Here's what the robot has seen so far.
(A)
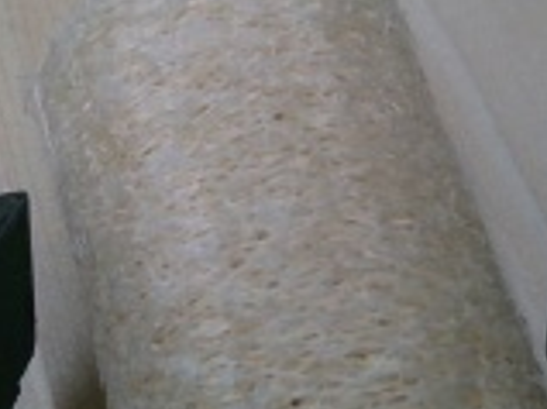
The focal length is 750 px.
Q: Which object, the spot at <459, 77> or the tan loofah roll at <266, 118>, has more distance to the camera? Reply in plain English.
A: The spot at <459, 77> is more distant.
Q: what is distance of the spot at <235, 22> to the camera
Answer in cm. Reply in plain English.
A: That's 7.8 centimeters.
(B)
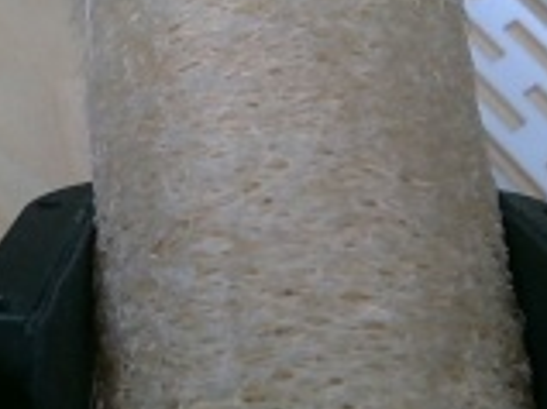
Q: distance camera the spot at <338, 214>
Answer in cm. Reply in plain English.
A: Around 6.1 centimeters.
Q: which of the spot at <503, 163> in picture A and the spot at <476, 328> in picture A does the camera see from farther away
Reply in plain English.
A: Looks like the spot at <503, 163> in picture A.
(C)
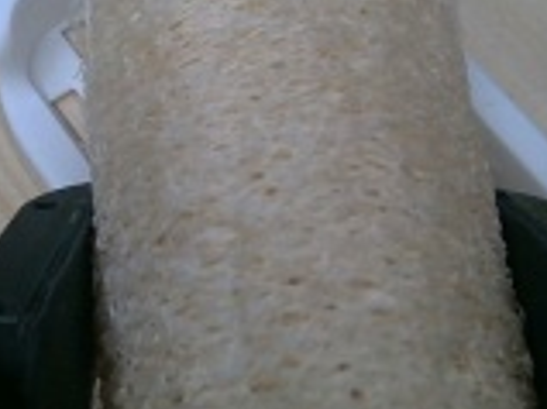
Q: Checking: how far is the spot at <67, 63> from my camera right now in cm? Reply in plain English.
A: Around 12.9 centimeters.
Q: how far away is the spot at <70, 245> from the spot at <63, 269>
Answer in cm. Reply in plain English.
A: Best guess: 0.5 centimeters.
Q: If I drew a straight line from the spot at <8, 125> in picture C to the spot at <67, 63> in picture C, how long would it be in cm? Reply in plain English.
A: The distance is about 1.5 centimeters.
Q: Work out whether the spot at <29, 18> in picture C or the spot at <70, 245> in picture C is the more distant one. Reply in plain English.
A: I'd go with the spot at <29, 18> in picture C.
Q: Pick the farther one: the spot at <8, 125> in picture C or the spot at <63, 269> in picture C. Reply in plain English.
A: The spot at <8, 125> in picture C is more distant.
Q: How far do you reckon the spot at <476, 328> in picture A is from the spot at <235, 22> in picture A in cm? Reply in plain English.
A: They're about 3.9 centimeters apart.
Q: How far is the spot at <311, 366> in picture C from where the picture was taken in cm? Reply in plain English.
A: That's 5.8 centimeters.
